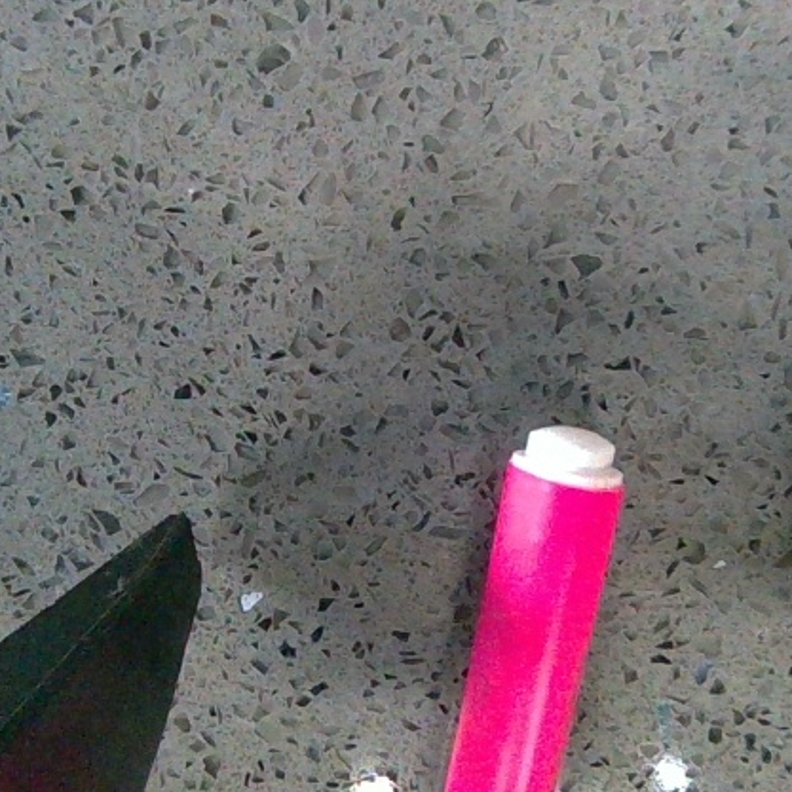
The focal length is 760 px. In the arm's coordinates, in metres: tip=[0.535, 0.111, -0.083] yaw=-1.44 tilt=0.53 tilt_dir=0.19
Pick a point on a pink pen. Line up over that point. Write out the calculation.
Pink pen: at (536, 629)
Where the gripper would land: (491, 541)
Gap right in the picture: about 0.006 m
Gap up in the picture: about -0.011 m
Picture right, in the arm's axes = (cos(yaw), sin(yaw)) = (cos(-1.44), sin(-1.44)) = (0.130, -0.991)
Picture up, in the arm's axes = (-sin(yaw), cos(yaw)) = (0.991, 0.130)
Move = gap right * picture right + gap up * picture up = 0.006 * (0.130, -0.991) + (-0.011) * (0.991, 0.130) = (-0.010, -0.007) m
Goal = tip + move = (0.535, 0.111) + (-0.010, -0.007) = (0.525, 0.104) m
Length of the move = sqrt((-0.010)^2 + (-0.007)^2) = 0.012 m
Already lined up (within 0.02 m)? 0.012 < 0.02, so yes
